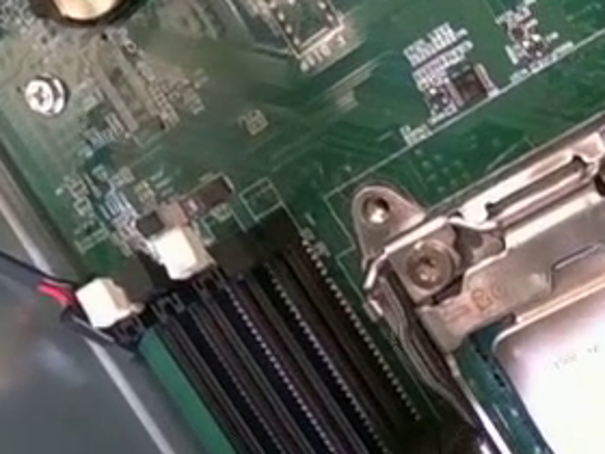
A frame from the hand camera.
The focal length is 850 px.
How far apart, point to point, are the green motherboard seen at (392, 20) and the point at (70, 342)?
9.0 cm

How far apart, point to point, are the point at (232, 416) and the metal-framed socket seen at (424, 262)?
5.5 cm

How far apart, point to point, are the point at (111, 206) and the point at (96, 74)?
2.7 cm

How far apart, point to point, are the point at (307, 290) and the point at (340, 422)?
2.9 cm

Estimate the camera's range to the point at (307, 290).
16.3 cm

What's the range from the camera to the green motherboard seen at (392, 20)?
14.6 cm

